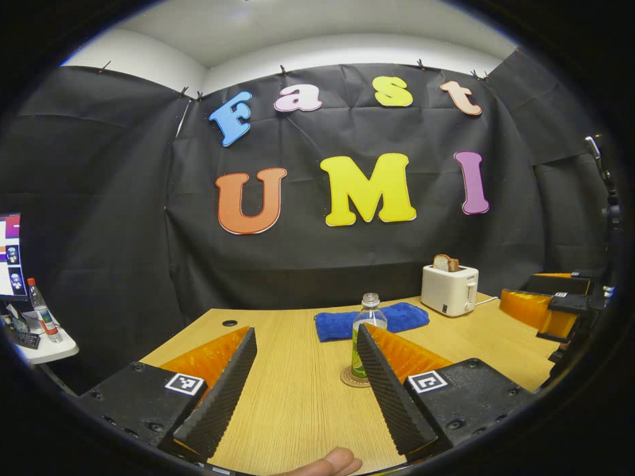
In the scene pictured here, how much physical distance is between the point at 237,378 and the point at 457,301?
622 mm

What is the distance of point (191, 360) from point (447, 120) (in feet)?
3.50

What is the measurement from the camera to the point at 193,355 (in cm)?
9.3

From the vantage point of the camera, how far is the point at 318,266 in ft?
2.39

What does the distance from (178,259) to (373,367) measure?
88.1 cm

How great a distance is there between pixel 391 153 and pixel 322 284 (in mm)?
603

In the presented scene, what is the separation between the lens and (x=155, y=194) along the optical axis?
689mm

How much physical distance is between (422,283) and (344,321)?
1.072ft

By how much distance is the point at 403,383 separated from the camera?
71 mm

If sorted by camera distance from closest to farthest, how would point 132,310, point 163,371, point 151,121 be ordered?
1. point 163,371
2. point 132,310
3. point 151,121

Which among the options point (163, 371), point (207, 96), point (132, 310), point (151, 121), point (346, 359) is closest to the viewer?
point (163, 371)

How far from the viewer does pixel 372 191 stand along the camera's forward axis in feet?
2.35

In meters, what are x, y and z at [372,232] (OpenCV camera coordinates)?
(0.190, -0.022, 0.715)

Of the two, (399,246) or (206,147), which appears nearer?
(399,246)

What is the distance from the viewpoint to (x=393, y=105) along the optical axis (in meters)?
0.71

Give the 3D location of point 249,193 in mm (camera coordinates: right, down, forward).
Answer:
(-252, -192, 756)

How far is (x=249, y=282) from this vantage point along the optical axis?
2.440 feet

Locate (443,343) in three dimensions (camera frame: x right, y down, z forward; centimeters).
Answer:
(30.3, 28.2, 38.5)

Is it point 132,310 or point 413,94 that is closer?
point 132,310

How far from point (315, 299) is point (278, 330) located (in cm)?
22.2

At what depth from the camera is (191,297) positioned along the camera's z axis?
2.467ft

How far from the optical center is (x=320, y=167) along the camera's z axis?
2.407ft
